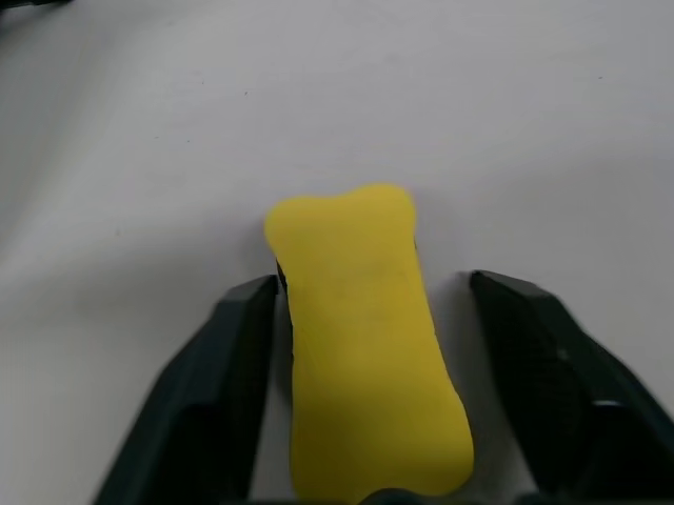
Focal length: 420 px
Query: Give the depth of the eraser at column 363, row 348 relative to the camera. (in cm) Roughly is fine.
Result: 9
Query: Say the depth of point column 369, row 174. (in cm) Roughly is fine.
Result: 14
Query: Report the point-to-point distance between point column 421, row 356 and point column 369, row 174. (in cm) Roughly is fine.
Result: 7
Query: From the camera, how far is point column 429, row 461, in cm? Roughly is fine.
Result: 7
